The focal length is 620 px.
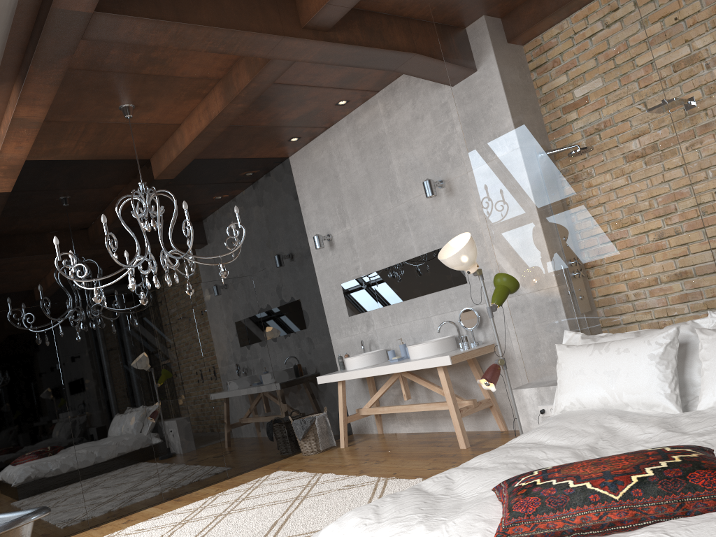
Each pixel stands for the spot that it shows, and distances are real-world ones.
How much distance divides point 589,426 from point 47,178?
5.17 metres

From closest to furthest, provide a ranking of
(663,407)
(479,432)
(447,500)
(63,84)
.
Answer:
(447,500) → (663,407) → (63,84) → (479,432)

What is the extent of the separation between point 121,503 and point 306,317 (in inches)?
106

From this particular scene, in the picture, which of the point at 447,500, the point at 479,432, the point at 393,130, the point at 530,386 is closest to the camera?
the point at 447,500

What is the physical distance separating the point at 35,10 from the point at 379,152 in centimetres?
348

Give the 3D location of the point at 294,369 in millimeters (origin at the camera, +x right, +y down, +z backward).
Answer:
(-711, 1123, -6889)

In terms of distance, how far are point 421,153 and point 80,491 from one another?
426cm

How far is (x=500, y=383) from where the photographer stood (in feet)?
17.5

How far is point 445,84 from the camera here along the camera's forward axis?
5.43 m

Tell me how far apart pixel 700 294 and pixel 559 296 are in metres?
0.88

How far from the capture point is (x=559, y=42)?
3.84 metres

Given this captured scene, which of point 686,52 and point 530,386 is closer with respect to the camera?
point 686,52

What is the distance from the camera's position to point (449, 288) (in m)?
5.68

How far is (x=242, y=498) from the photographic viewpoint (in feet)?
16.7

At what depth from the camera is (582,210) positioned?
3.85m

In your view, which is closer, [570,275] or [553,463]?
[553,463]

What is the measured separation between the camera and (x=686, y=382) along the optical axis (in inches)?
121

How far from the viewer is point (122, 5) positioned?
3.37 meters

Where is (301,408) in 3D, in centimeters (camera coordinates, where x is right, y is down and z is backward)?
(-63, 154, -683)

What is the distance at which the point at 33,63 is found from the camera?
3620 millimetres

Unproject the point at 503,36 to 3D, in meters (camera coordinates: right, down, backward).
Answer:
(0.97, -1.56, -4.15)

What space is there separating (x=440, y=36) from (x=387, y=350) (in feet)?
10.5

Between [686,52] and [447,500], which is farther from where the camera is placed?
[686,52]
